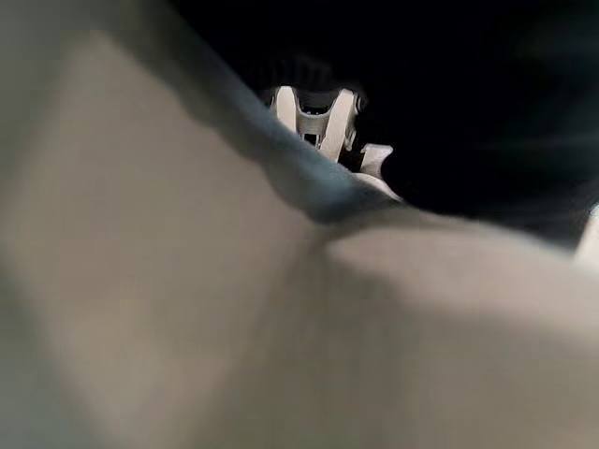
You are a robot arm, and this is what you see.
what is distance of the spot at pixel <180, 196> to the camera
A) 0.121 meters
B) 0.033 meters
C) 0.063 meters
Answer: C
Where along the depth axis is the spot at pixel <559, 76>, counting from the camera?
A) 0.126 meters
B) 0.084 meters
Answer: B
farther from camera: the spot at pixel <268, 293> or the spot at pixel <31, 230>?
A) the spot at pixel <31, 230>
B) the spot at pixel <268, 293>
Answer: A
